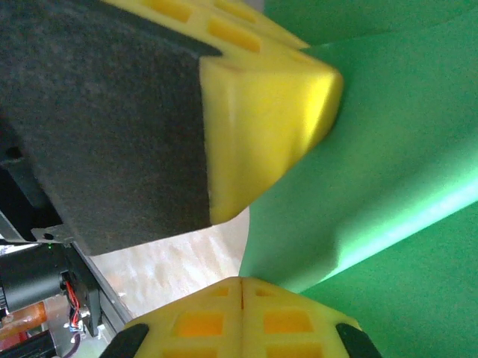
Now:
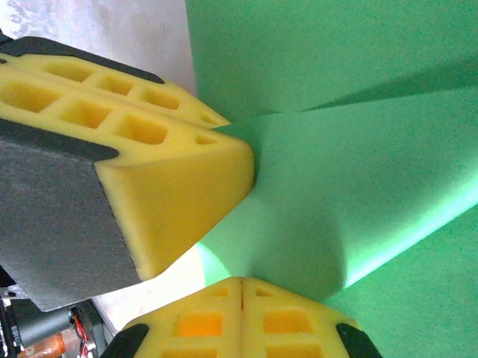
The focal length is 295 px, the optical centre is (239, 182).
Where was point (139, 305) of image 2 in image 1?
[156, 267]
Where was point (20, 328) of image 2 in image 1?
[7, 290]
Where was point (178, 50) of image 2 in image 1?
out of view
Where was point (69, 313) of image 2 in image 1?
[60, 278]
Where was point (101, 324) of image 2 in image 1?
[98, 290]
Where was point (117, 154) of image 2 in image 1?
moved
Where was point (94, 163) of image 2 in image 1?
moved
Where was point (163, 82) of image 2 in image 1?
out of view
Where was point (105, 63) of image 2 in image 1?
out of view
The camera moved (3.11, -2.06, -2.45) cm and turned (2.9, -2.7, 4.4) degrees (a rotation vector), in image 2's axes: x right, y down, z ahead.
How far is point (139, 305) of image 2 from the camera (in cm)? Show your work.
In image 1: (156, 267)
Lens distortion: small
With the camera's turn undone = (156, 267) rotated by (-2.9, 2.7, -4.4) degrees = (177, 288)
Shift in x = 177 − 139 = 38 px
Pixels from centre = 177 − 239 = -62 px
Depth = (focal length × move right − pixels from centre × move ahead) / shift = (295 × 3.11 − (-62) × (-2.45)) / 38 = (917.45 − 151.9) / 38 = 765.55 / 38 = 20.1 cm
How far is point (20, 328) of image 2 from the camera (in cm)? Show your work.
In image 1: (7, 290)
Lens distortion: small
With the camera's turn undone = (7, 290) rotated by (-2.9, 2.7, -4.4) degrees = (33, 320)
Shift in x = 33 − 20 = 13 px
Pixels from centre = 33 − 239 = -206 px
Depth = (focal length × move right − pixels from centre × move ahead) / shift = (295 × 3.11 − (-206) × (-2.45)) / 13 = (917.45 − 504.7) / 13 = 412.75 / 13 = 31.8 cm
